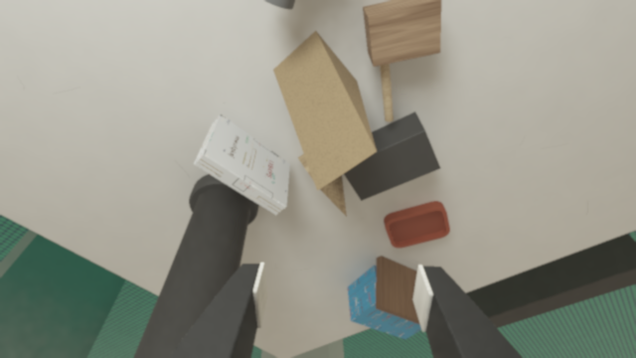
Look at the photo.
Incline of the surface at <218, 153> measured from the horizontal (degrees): 90
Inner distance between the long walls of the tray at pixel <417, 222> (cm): 5
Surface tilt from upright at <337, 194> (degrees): 0
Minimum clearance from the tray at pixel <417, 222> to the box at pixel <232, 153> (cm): 16
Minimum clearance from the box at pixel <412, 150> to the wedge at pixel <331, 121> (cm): 5
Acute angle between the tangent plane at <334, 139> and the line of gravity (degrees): 27
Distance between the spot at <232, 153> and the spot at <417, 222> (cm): 29
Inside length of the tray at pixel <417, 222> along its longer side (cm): 8
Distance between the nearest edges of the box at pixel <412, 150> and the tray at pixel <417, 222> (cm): 8
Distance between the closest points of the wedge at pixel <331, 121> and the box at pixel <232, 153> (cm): 7
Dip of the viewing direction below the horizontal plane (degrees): 51
